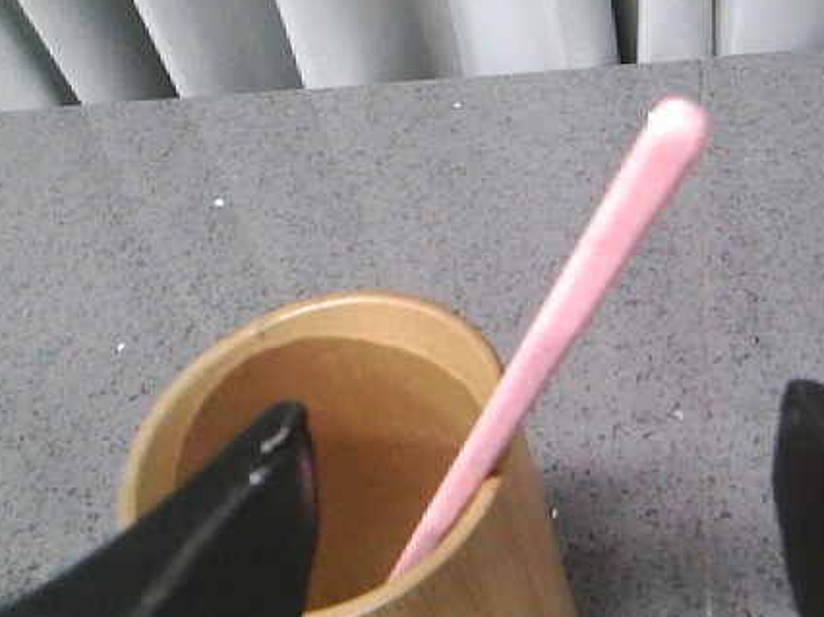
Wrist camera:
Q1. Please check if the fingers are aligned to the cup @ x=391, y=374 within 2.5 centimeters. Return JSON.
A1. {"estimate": false}

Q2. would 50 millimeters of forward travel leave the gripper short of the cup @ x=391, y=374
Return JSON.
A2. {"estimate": true}

